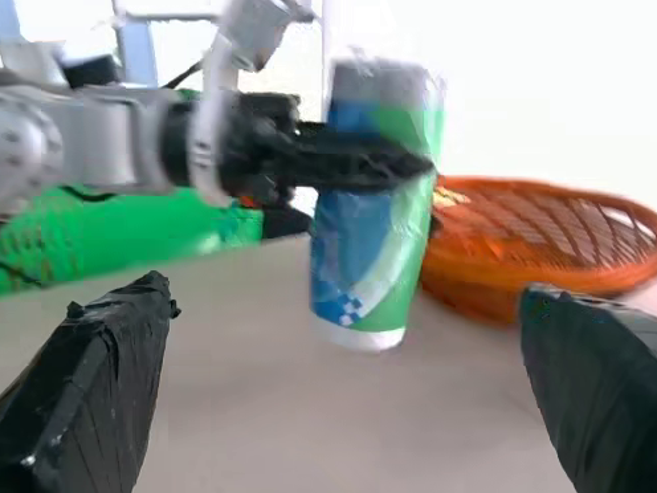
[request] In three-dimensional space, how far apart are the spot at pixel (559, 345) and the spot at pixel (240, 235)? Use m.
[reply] Approximately 0.587 metres.
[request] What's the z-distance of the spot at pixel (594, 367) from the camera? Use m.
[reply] The spot at pixel (594, 367) sits about 0.078 metres away.
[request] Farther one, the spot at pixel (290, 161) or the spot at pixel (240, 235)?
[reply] The spot at pixel (240, 235) is farther.
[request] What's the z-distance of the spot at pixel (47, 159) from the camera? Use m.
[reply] I'd say 0.258 metres.
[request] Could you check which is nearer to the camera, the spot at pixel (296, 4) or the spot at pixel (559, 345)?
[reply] The spot at pixel (559, 345) is closer.
